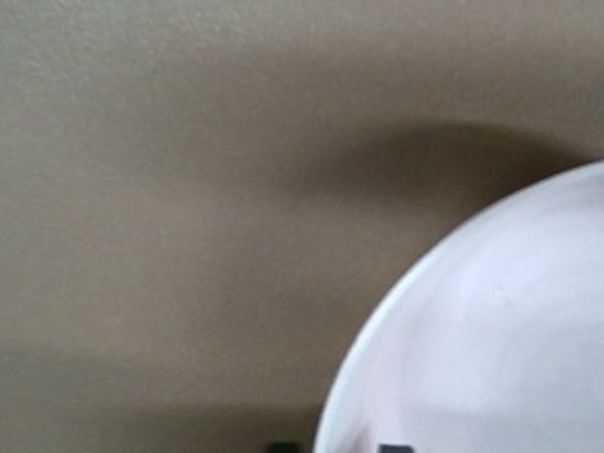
**Question:** How much distance separates the camera from point (209,73)? Round it.
**Answer:** Depth: 16 centimetres.

**Question:** camera to point (13,387) distance pls
Round it.
**Answer:** Estimated at 18 centimetres.

**Question:** Next, the distance between point (13,387) and point (282,385). Round it.
**Answer:** My estimate is 6 centimetres.

**Question:** What's the depth of point (524,259) in this frame? Round it.
**Answer:** Depth: 15 centimetres.

